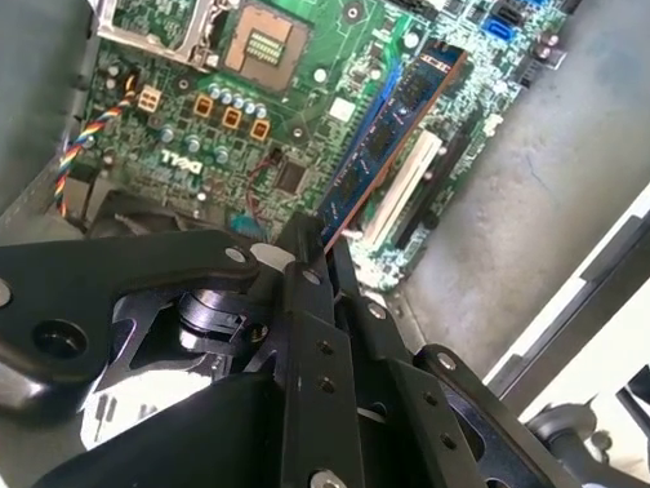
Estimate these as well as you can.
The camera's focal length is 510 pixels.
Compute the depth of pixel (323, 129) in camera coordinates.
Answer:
328 mm, roughly.
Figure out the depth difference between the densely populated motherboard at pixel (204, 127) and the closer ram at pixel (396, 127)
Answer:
Just about 170 mm.
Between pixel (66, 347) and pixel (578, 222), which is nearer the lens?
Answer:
Pixel (66, 347).
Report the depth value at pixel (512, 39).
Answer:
The camera is 317 mm from pixel (512, 39).
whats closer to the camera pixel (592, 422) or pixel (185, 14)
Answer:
The closer one is pixel (185, 14).
